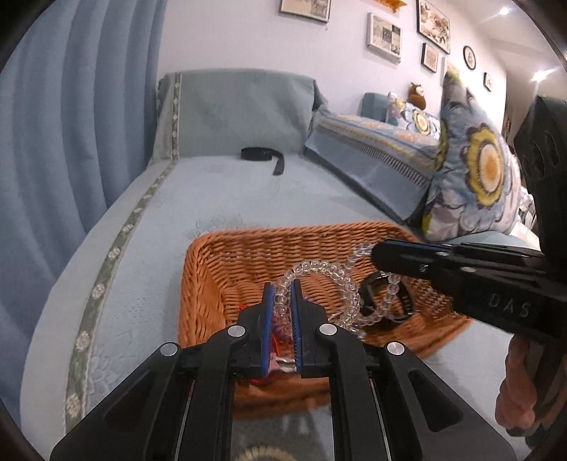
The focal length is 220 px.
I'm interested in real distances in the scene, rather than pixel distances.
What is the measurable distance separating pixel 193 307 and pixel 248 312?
0.083m

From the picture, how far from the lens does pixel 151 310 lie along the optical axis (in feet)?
0.692

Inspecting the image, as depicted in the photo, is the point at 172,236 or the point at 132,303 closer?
the point at 132,303

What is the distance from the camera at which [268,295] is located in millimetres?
106

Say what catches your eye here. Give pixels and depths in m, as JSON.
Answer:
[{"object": "bedspread", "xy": [220, 192], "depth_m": 0.521}, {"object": "basket", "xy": [213, 280], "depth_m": 0.230}]

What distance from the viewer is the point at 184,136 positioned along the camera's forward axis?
2.817ft

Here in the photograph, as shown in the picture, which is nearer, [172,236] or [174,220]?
[172,236]

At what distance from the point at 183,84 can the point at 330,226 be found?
39.73 inches

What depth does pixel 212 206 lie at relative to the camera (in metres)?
0.445

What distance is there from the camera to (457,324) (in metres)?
0.150

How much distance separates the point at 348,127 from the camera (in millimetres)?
765

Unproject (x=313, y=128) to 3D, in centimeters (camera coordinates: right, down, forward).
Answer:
(14.9, -52.5, 98.7)

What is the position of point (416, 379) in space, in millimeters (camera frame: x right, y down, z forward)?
(44, 47, 50)

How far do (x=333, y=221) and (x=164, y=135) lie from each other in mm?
868

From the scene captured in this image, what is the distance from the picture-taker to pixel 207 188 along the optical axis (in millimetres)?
546

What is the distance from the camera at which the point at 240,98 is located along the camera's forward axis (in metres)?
0.870

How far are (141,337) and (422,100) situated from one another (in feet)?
6.171

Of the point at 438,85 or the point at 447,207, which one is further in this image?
the point at 438,85
